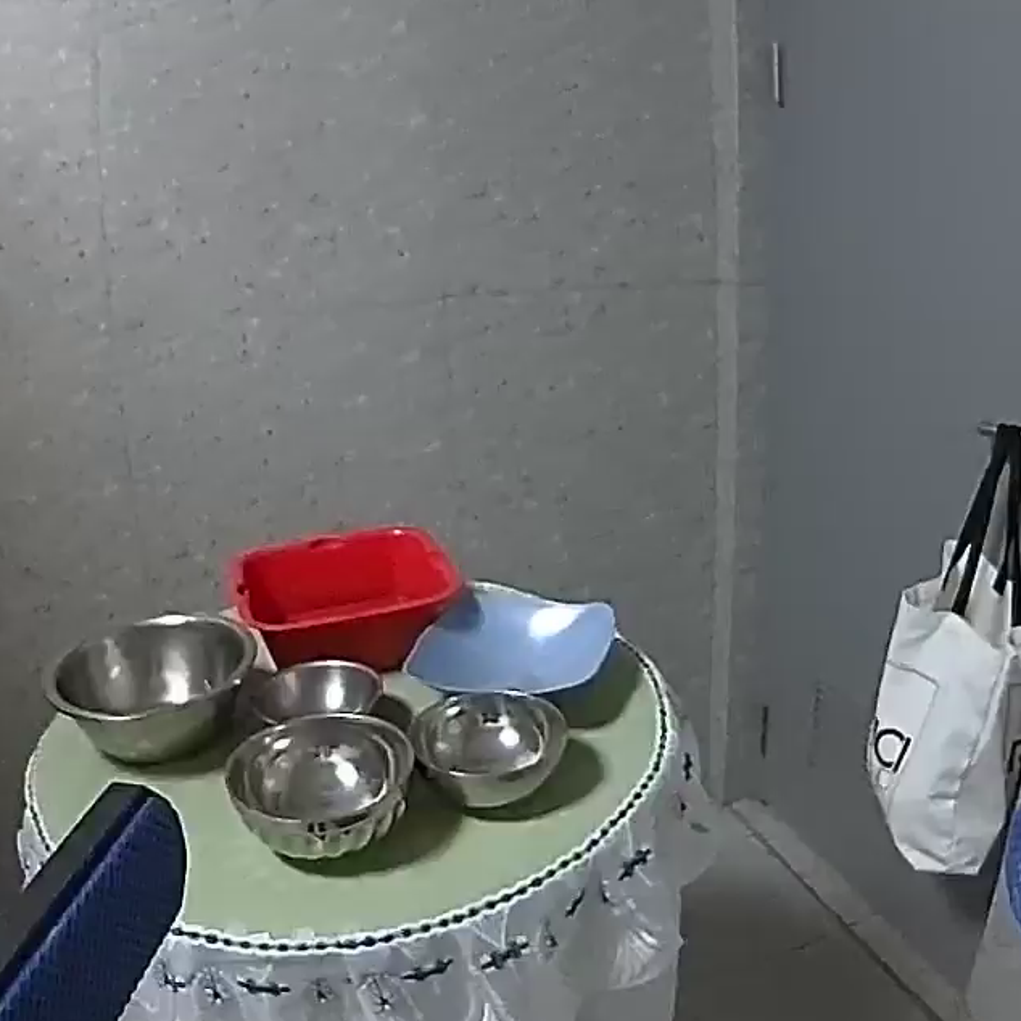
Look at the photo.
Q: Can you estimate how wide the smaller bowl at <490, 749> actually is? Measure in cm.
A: 11.5
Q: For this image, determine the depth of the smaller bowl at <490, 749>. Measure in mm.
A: 750
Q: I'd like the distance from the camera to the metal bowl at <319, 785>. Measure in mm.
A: 705
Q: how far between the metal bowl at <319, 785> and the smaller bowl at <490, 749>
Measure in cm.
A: 13.6
